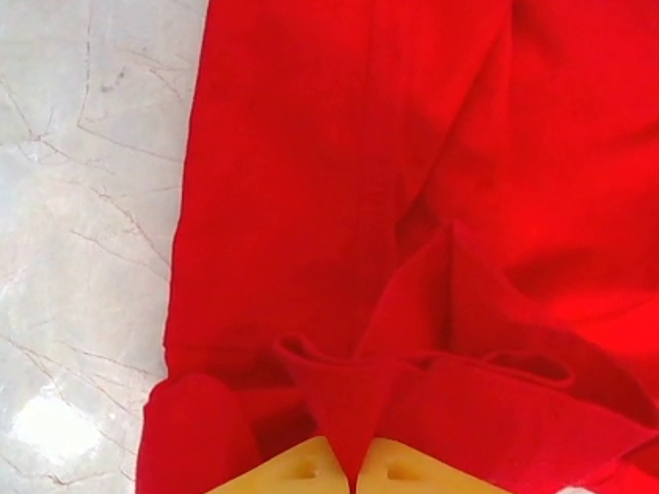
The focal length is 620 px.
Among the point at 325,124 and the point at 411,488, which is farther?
the point at 325,124

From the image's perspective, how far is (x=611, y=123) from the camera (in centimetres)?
20.7

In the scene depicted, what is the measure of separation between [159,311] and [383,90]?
103 millimetres

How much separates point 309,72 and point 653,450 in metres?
0.17

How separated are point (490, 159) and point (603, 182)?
0.04 m

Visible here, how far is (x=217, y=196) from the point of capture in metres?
0.20

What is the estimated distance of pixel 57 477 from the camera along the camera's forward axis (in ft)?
0.67

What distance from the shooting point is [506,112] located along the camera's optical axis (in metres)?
0.21

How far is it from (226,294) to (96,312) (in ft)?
0.15

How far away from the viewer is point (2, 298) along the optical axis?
202 mm

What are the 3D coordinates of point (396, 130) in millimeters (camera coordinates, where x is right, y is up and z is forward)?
(21, 37, 197)

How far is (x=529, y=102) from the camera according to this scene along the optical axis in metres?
0.21

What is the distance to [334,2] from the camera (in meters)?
0.20

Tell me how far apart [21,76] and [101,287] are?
0.240ft

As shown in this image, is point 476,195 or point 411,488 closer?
point 411,488

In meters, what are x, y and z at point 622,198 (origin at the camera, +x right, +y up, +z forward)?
(0.100, 0.017, 0.207)

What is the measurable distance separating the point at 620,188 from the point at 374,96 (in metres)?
0.09

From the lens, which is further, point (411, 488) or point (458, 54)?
point (458, 54)

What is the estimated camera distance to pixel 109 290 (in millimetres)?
205

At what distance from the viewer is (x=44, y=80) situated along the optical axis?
201 mm

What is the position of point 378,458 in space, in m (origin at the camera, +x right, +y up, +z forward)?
(0.007, -0.029, 0.083)
